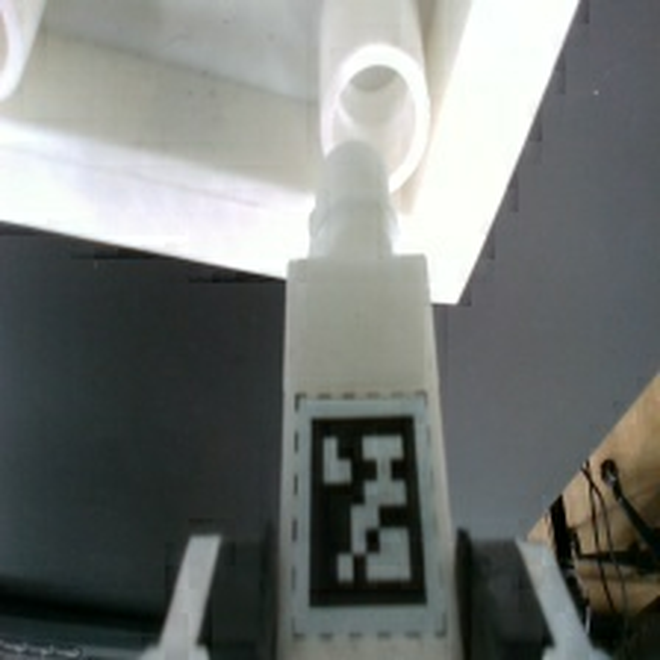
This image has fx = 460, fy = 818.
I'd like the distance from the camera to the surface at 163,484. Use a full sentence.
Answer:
Measured from the camera, the surface at 163,484 is 12 inches away.
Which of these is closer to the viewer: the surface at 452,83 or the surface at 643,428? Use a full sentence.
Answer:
When the surface at 452,83 and the surface at 643,428 are compared by distance to the camera, the closer is the surface at 452,83.
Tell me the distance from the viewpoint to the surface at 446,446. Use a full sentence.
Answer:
The z-distance from the camera to the surface at 446,446 is 12 inches.
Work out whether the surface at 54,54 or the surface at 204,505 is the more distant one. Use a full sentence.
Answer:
Of the surface at 54,54 and the surface at 204,505, the camera is farther from the surface at 204,505.
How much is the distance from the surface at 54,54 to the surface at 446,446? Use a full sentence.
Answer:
As the crow flies, the surface at 54,54 to the surface at 446,446 is 9 inches.
